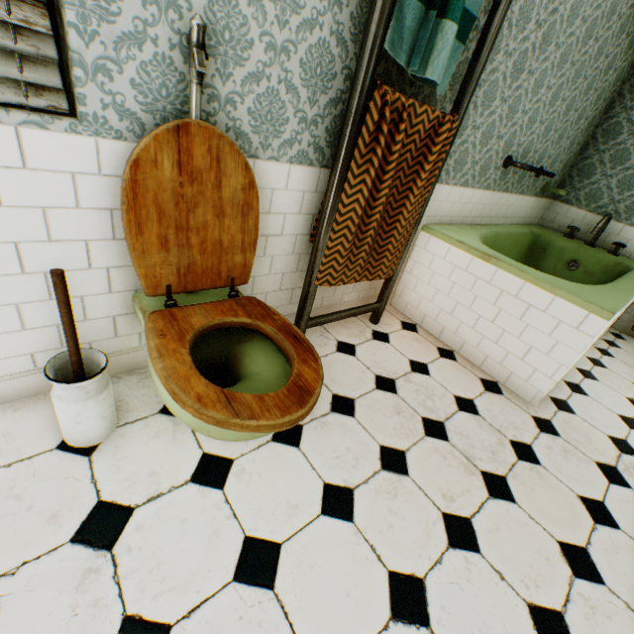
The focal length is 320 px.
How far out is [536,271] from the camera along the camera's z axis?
2377 millimetres

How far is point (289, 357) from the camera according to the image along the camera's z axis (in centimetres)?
136

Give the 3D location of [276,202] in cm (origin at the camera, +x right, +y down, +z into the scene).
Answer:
(-22, -64, 176)

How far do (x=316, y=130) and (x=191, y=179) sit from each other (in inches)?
29.9

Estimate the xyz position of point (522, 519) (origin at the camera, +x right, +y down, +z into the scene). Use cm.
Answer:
(102, 101, 158)

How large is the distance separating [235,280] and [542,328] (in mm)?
2123

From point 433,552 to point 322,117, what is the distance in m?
2.11

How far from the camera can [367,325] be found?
2.78 m

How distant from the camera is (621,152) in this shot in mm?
3852

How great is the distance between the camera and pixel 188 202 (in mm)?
1317

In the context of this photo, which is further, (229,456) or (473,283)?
(473,283)

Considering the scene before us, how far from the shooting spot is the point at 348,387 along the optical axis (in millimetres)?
2068

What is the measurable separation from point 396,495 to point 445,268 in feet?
6.16

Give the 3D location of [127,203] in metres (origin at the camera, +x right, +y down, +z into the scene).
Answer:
(-0.71, -0.42, 1.18)

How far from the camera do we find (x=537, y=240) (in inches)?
169

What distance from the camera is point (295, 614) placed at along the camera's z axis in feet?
3.55

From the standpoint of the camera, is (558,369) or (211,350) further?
(558,369)

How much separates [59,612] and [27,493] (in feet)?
1.47

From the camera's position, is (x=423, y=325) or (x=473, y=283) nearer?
(x=473, y=283)

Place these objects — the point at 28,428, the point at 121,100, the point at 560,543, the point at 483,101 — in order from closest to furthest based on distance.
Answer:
the point at 121,100, the point at 28,428, the point at 560,543, the point at 483,101

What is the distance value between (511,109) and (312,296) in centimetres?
238

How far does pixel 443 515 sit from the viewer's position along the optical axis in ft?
4.91

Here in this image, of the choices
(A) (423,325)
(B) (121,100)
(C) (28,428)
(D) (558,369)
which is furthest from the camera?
(A) (423,325)
